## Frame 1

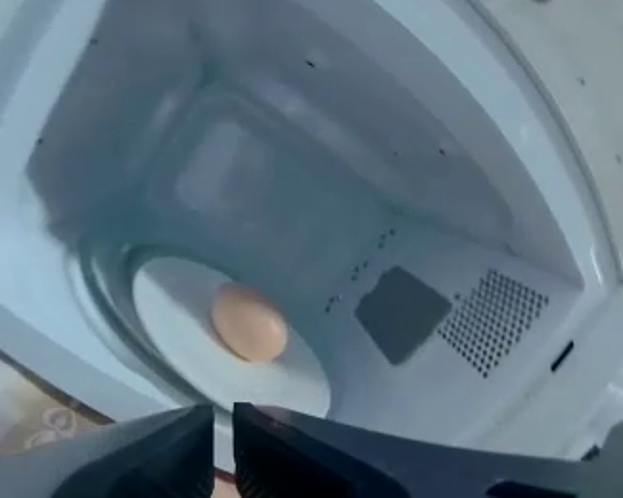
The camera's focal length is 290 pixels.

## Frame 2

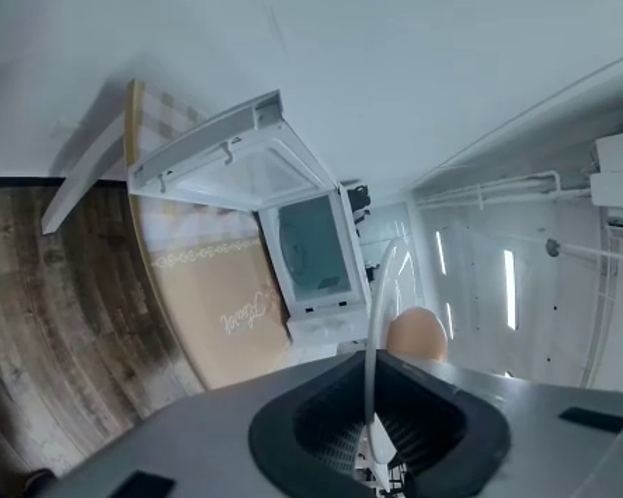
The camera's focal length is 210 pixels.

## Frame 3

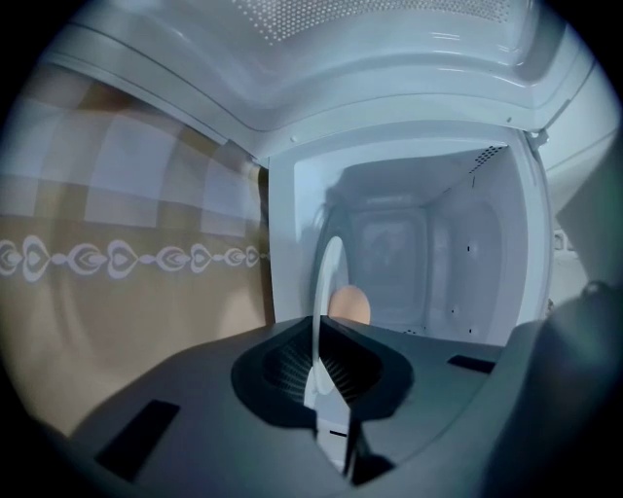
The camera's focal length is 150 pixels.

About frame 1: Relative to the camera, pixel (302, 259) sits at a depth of 377 mm.
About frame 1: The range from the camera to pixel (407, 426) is 188 mm.
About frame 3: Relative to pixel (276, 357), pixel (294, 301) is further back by 51 mm.
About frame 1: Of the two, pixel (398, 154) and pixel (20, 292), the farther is pixel (398, 154).
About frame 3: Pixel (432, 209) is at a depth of 233 mm.
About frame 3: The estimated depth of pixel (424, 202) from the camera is 232 mm.
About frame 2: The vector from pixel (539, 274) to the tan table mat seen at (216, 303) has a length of 3867 mm.
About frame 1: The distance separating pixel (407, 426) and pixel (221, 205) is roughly 289 mm.
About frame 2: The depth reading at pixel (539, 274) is 1984 mm.
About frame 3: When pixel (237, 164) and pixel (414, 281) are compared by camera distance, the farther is pixel (414, 281).
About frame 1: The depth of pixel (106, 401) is 96 mm.
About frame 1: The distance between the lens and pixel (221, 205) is 335 mm.
